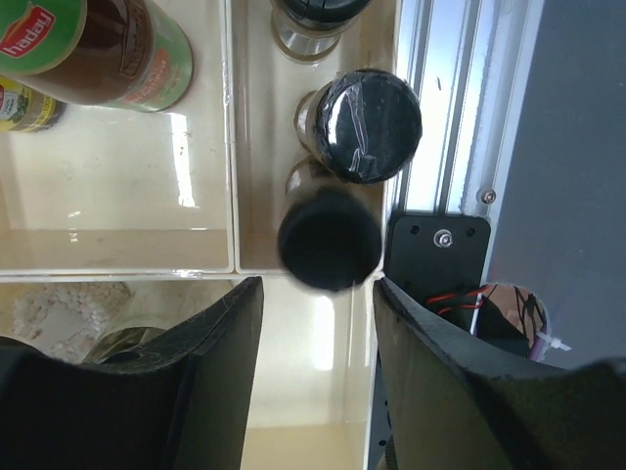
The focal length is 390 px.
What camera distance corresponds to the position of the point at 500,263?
28.2 centimetres

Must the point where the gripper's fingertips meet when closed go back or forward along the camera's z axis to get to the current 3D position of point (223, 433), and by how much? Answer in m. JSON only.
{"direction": "back", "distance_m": 0.055}

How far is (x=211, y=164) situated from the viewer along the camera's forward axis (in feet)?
0.786

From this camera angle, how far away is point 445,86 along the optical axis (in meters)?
0.241

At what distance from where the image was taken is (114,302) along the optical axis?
0.238 m

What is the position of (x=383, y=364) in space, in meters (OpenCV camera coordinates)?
(0.022, 0.043, 0.133)

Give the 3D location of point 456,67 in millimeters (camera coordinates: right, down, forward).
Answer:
(85, -108, 238)

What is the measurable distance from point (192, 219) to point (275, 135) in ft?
0.249

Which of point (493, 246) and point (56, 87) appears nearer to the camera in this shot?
point (56, 87)

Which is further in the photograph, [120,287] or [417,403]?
[120,287]

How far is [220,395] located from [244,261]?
10.8 cm

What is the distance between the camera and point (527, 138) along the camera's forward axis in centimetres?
25.6

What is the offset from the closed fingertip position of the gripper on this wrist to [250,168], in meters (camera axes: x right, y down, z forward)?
(-0.043, -0.063, 0.093)

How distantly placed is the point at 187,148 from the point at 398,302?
176 millimetres

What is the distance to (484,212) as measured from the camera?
267mm

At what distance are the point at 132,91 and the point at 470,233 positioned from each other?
8.77 inches

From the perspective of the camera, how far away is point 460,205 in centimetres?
26.6

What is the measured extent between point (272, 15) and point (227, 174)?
9.6 cm

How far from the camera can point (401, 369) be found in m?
0.105

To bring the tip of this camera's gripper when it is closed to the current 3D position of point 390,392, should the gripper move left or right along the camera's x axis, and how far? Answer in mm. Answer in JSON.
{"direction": "right", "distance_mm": 24}

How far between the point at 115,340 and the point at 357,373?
17.8 cm

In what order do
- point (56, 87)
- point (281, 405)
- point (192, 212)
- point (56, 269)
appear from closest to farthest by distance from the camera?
1. point (56, 87)
2. point (56, 269)
3. point (192, 212)
4. point (281, 405)

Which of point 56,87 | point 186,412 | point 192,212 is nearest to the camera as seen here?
point 186,412

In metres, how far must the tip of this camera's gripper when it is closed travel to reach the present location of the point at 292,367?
0.163

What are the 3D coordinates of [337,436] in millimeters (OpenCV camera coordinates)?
(13, 151, 297)

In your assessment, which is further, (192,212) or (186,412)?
(192,212)

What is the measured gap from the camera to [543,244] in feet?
0.922
